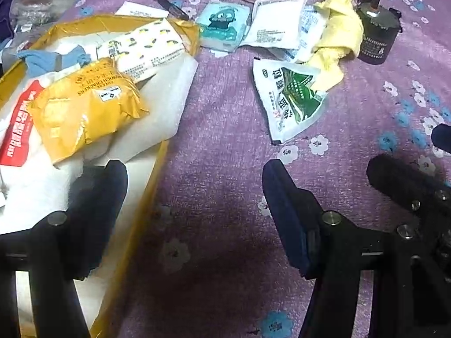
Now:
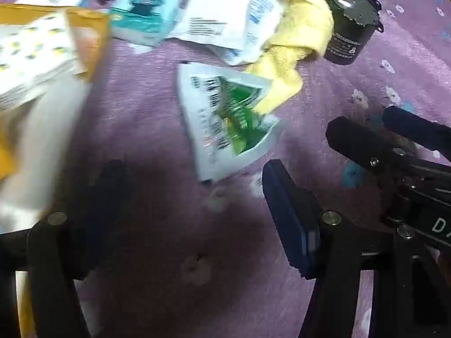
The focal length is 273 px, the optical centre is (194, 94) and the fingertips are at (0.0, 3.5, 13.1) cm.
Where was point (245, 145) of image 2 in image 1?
[304, 115]
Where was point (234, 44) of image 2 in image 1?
[291, 46]
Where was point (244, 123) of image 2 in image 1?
[302, 96]
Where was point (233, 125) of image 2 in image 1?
[294, 99]
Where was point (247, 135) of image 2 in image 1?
[305, 107]
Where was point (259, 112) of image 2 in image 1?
[313, 89]
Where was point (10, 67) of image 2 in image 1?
[130, 53]
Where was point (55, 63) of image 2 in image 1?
[168, 51]
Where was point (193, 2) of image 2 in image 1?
[257, 20]
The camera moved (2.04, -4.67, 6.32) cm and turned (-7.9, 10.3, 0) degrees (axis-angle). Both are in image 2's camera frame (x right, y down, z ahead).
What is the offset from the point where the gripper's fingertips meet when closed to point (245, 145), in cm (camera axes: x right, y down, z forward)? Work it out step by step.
Match in image 1: (304, 115)
Lens distortion: small
Without the rotation = (304, 115) rotated by (7.9, -10.3, 0) degrees = (250, 77)
Shift in y = 77 - 145 = -68 px
Pixels from centre = 77 - 94 = -17 px
Depth = (focal length · move down - pixels from centre · move ahead) / shift = (273 · (-4.67) - (-17) · 6.32) / (-68) = (-1274.91 - (-107.44)) / (-68) = -1167.47 / (-68) = 17.2 cm
Right of the camera ≈ 3.3 cm
Down from the camera ≈ 3.3 cm
Offset = (right, down, depth) - fingertips = (3.3, 3.3, 17.2) - (0.0, 3.5, 13.1) = (3.3, -0.2, 4.1) cm
Is that point where the fingertips would close? no
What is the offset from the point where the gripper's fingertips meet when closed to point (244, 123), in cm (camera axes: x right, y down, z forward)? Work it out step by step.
Match in image 1: (302, 96)
Lens distortion: small
Without the rotation = (302, 96) rotated by (7.9, -10.3, 0) degrees = (249, 59)
Shift in y = 59 - 123 = -64 px
Pixels from centre = 59 - 94 = -35 px
Depth = (focal length · move down - pixels from centre · move ahead) / shift = (273 · (-4.67) - (-35) · 6.32) / (-64) = (-1274.91 - (-221.2)) / (-64) = -1053.71 / (-64) = 16.5 cm
Right of the camera = (x - centre x) · depth / focal length = (244 - 194) · 16.5 / 273 = 3.0 cm
Down from the camera = (y - centre y) · depth / focal length = (123 - 94) · 16.5 / 273 = 1.8 cm
Offset = (right, down, depth) - fingertips = (3.0, 1.8, 16.5) - (0.0, 3.5, 13.1) = (3.0, -1.7, 3.4) cm
Is that point where the fingertips would close? no
